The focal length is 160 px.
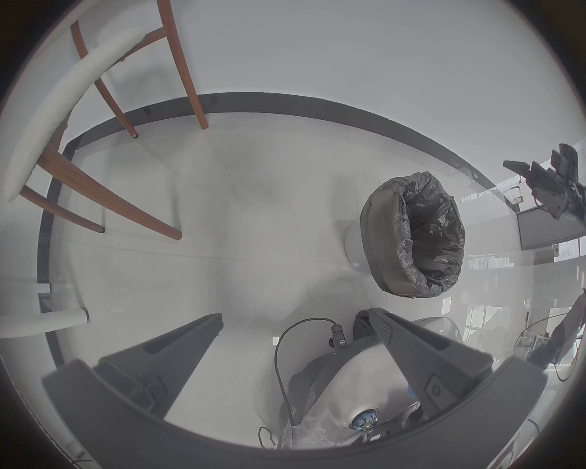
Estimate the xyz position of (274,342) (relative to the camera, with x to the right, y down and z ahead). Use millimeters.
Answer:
(-49, 293, 381)

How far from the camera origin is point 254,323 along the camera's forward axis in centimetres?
38.4

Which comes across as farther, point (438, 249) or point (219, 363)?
point (219, 363)

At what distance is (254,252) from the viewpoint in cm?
41.5

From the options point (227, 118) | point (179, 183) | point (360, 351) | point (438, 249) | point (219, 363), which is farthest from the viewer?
point (227, 118)

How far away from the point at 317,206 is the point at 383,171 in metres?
0.31

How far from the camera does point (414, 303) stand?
17.94 inches

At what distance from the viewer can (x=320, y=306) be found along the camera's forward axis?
1.357ft

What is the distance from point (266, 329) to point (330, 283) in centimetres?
21.7

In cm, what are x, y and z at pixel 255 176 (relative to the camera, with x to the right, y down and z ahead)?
(-11.0, -17.7, 45.0)

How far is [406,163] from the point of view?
55.0 centimetres

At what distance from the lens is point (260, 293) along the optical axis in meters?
0.40

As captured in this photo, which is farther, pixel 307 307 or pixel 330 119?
pixel 330 119

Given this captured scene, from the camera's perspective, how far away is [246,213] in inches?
16.87

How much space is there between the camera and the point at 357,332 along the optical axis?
369 millimetres

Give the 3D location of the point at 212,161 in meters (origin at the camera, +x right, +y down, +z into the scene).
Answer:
(-0.252, -0.232, 0.439)

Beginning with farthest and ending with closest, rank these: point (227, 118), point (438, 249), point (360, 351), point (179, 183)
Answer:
point (227, 118) > point (179, 183) > point (438, 249) > point (360, 351)

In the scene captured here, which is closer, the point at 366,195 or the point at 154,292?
the point at 154,292

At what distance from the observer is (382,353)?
0.638 feet

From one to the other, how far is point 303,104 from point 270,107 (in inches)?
4.67

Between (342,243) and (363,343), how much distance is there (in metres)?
0.28

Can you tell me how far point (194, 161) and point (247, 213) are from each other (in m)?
0.26

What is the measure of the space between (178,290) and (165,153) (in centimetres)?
46.4
